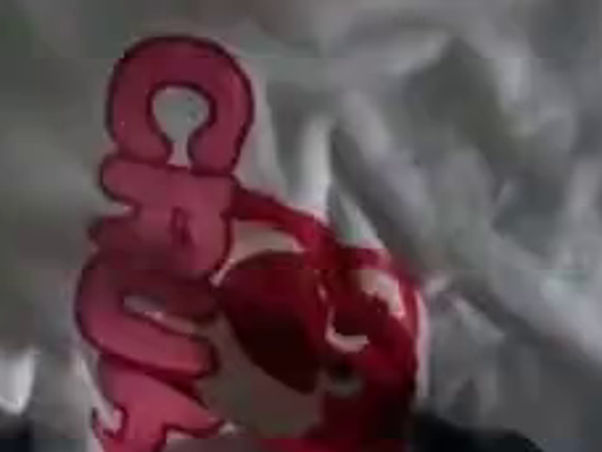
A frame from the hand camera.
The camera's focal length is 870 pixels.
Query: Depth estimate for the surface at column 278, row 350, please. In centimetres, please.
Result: 16.4
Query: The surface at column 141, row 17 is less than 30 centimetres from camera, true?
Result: yes
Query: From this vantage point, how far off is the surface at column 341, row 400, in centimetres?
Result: 16.7
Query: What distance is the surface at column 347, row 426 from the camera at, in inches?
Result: 6.6
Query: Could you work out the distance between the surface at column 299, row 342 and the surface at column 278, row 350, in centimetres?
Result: 0.4
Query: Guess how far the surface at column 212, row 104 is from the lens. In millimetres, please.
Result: 161
